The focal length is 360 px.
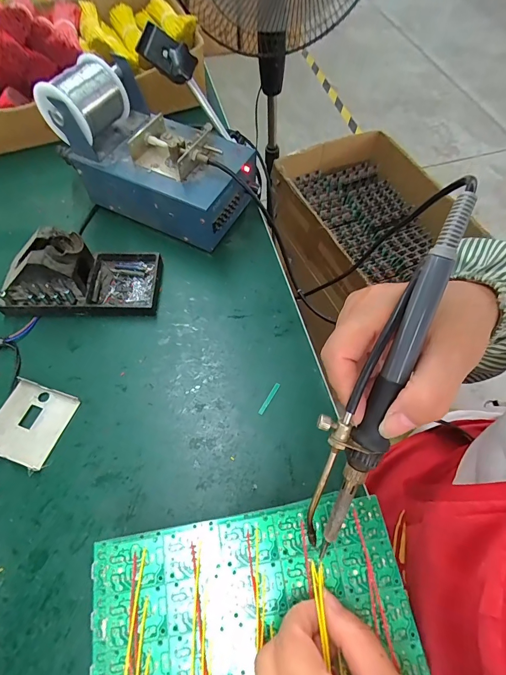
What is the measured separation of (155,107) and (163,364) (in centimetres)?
46.5

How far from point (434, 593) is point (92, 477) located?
27.0 centimetres

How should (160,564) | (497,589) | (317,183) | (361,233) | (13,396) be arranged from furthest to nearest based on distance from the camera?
(317,183) > (361,233) > (13,396) > (160,564) > (497,589)

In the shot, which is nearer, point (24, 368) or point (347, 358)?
point (347, 358)

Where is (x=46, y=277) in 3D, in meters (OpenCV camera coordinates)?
(-0.204, -0.059, 0.355)

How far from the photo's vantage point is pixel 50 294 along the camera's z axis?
0.371 metres

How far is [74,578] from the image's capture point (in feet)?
0.911

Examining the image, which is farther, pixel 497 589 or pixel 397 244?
pixel 397 244

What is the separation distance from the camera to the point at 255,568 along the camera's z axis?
8.71 inches

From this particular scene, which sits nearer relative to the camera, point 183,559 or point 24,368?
point 183,559

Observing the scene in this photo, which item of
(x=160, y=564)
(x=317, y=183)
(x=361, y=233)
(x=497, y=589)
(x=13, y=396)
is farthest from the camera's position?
(x=317, y=183)

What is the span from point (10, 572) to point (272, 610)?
212mm

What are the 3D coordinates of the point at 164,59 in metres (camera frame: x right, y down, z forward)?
(-0.096, -0.302, 0.392)

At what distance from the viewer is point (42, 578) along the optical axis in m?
0.278

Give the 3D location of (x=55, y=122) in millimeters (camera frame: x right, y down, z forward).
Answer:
(-211, -230, 384)

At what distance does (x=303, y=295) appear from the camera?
0.466 m

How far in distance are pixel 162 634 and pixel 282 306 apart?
0.293 metres

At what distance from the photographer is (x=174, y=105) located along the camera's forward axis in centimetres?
57.1

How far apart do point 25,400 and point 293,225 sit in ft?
2.128

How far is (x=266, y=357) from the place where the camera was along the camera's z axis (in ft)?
1.210

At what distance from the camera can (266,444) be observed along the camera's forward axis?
0.328 m

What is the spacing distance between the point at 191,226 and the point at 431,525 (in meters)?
0.357

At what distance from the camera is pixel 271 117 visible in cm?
106.7
